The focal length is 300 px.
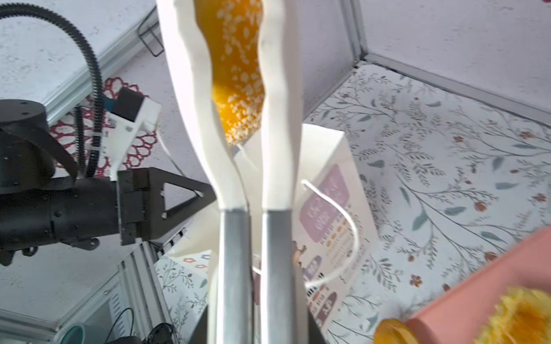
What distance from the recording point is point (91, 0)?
0.442 meters

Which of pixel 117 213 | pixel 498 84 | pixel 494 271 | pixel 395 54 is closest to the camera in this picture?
pixel 117 213

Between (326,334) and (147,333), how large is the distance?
36.4 centimetres

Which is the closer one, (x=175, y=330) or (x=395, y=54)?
(x=175, y=330)

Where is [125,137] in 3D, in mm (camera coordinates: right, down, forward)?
(-155, -34, 293)

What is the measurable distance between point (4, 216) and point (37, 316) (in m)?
0.614

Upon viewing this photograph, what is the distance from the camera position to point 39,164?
0.761 ft

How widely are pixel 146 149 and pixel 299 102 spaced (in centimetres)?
61.2

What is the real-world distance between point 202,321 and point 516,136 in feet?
2.015

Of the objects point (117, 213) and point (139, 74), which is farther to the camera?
point (139, 74)

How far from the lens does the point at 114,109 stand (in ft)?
0.937

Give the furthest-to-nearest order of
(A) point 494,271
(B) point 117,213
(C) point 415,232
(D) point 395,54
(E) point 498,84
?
(D) point 395,54 → (E) point 498,84 → (C) point 415,232 → (A) point 494,271 → (B) point 117,213

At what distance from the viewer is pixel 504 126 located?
1.753 ft

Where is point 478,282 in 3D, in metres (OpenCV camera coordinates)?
(0.277, 0.141, 0.434)

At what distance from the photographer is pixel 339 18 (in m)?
0.734

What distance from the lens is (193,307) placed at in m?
0.591

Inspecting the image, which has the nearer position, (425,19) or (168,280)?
(425,19)

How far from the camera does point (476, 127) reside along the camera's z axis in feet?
1.812

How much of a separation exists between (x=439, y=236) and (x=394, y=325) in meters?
0.157

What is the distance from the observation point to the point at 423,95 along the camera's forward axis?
2.080 ft

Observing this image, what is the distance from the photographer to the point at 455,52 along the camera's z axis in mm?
599

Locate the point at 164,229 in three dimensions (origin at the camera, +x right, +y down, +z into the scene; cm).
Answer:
(-11.3, 5.3, 29.5)

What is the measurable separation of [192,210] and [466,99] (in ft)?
1.845
